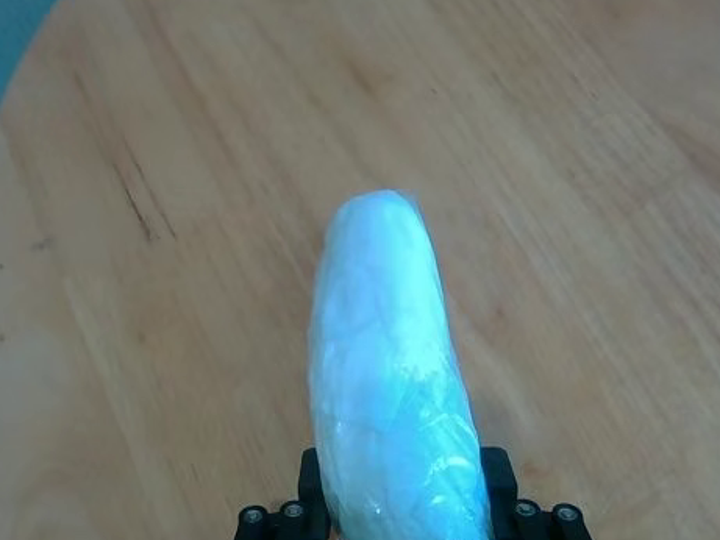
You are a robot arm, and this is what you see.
Please tell me whether the table at [625, 150] or the sandbag at [388, 367] is farther from the camera.
=> The table
What's the depth to point [64, 470]?
=> About 7.7 inches
Can you tell how much farther the camera is from point [619, 61] than from point [409, 250]?
=> About 2.9 inches
how far is the sandbag at [388, 367] from the table at [625, 150] in real life
=> About 5.6 inches
what's the real distance point [619, 61] to point [57, 83]
=> About 9.1 inches
Compared with point [141, 336], is point [57, 83] farther from the camera? Yes or no?
=> Yes
Compare point [338, 305] with point [430, 194]: which one is closer to the camera?
=> Point [338, 305]
how far away is point [409, 250] from point [64, 470]
=> About 5.2 inches
